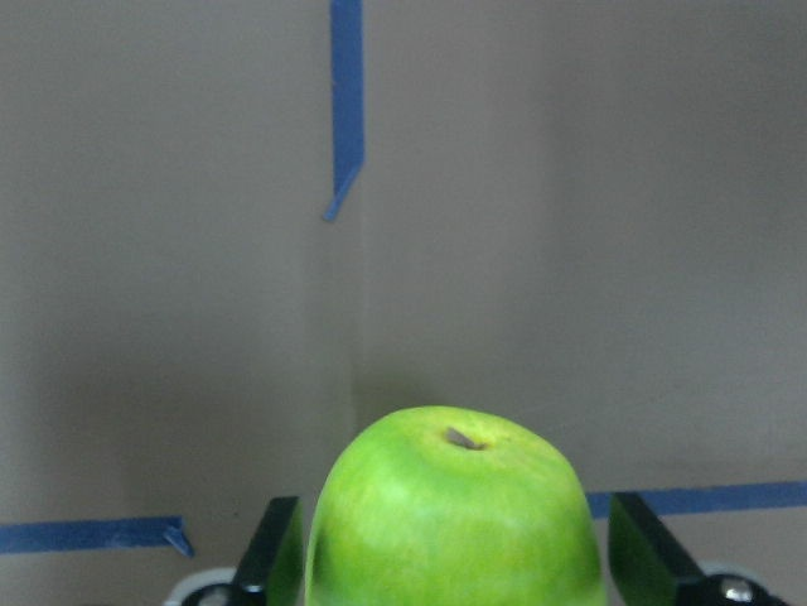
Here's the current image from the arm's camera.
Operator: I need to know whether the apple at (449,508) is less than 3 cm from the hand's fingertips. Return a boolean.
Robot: true
